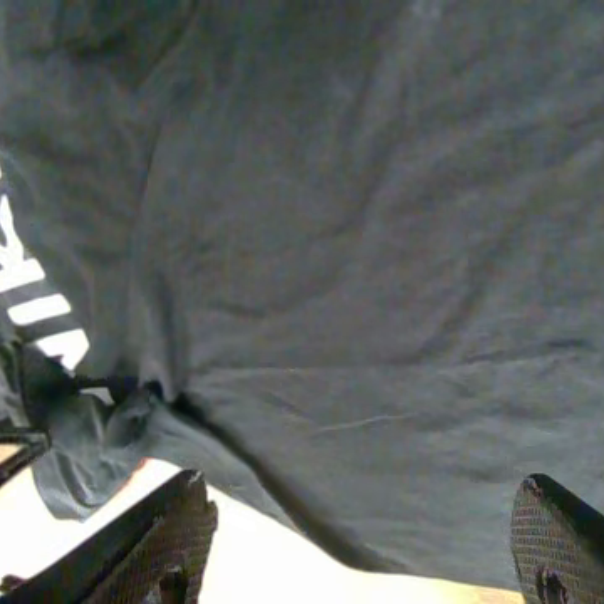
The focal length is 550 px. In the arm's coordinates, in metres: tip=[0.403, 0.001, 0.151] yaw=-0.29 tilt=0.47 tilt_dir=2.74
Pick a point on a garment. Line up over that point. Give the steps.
Garment: at (468, 244)
Where the gripper would land: (535, 261)
Error right in the picture ≈ -0.029 m
Error up in the picture ≈ 0.003 m
Picture right, in the arm's axes = (cos(yaw), sin(yaw)) = (cos(-0.29), sin(-0.29)) = (0.958, -0.286)
Picture up, in the arm's axes = (-sin(yaw), cos(yaw)) = (0.286, 0.958)
Move = error right × picture right + error up × picture up = -0.029 × (0.958, -0.286) + 0.003 × (0.286, 0.958) = (-0.027, 0.011) m
New position = tip + move = (0.403, 0.001) + (-0.027, 0.011) = (0.376, 0.012) m
Length of the move = √((-0.027)² + 0.011²) = 0.029 m
Lined up before the move (within 0.02 m)? 0.029 ≥ 0.02, so no
